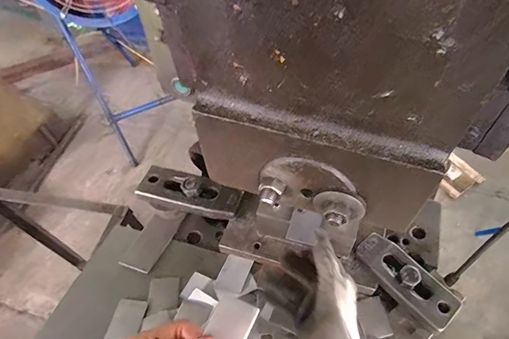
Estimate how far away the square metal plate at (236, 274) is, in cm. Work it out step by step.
Edge pixels: (239, 256), (226, 292)
True size ≈ 4.9 cm
Size in the image = √((239 - 226)² + (292 - 256)²) = 38 px
Focal length ≈ 340 px
Distance = focal length × true size / size in the image = 340 × 4.9 / 38 = 43.8 cm
